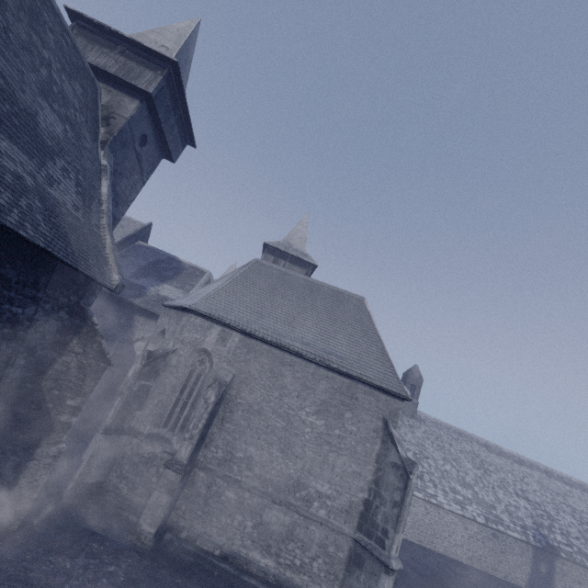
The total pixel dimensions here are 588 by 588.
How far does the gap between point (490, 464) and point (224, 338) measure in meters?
28.9

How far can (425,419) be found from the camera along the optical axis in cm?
2895

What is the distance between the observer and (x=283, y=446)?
37.5 ft

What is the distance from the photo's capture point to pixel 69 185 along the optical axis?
26.3 feet

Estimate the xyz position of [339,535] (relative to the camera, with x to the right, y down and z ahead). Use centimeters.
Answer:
(160, 848, 1034)

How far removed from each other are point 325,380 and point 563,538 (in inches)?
1076

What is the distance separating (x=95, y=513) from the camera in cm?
1004

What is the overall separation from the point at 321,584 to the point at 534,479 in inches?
1149

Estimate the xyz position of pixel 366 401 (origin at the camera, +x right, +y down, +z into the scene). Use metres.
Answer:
(2.91, 4.36, 11.88)

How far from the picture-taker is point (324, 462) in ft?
36.8

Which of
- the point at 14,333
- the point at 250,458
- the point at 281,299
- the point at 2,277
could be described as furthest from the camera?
the point at 281,299

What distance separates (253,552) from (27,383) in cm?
911

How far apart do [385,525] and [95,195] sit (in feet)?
47.8

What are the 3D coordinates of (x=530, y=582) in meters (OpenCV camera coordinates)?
(16.91, 20.59, 21.02)

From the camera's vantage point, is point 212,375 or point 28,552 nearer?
point 28,552

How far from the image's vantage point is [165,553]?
9.55 m

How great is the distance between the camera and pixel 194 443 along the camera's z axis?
10.5m

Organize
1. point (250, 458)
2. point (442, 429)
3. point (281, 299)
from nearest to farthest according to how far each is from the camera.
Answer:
point (250, 458), point (281, 299), point (442, 429)

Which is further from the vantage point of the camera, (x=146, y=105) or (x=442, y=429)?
(x=442, y=429)

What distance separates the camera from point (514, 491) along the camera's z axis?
25344 millimetres

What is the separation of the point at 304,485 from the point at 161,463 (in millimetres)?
5493

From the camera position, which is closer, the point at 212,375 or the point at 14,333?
the point at 14,333

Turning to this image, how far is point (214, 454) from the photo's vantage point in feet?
37.4
